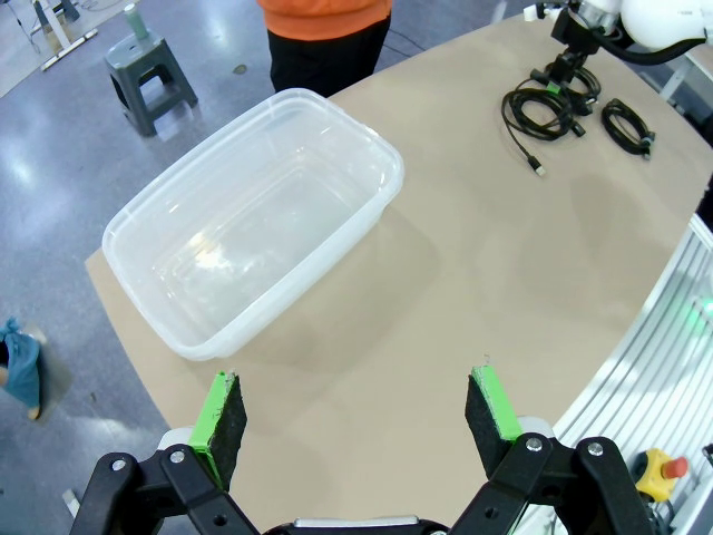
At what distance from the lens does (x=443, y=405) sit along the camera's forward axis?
46.2cm

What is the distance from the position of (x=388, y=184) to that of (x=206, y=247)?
25.7 centimetres

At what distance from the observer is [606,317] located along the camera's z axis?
0.508m

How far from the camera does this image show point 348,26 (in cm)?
74.1

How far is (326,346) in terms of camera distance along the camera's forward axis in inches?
19.17

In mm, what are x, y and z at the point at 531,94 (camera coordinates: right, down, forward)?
(332, -340, 657)

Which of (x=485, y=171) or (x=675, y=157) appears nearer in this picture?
(x=485, y=171)

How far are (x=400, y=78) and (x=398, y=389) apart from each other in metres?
0.532

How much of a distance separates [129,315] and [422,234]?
0.419 m

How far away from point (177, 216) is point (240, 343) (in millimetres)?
187

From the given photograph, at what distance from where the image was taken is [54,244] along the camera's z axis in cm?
152.6

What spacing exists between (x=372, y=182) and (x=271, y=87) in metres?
1.621

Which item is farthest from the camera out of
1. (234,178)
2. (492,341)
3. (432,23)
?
(432,23)

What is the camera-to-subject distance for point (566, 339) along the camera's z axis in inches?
19.50

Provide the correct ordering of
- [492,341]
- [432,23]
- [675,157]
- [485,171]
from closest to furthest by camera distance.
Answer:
[492,341] → [485,171] → [675,157] → [432,23]

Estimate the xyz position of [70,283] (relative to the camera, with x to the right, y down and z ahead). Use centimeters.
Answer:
(-122.9, 3.6, 145.2)

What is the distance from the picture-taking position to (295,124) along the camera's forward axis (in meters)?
0.526

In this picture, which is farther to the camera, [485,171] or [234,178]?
[485,171]

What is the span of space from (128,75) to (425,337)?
5.468ft

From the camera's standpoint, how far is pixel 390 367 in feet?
1.571

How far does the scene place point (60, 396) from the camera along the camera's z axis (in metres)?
1.263

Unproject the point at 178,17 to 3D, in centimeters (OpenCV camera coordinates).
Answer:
(-119.0, -174.4, 216.2)

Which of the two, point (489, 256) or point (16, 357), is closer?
point (489, 256)
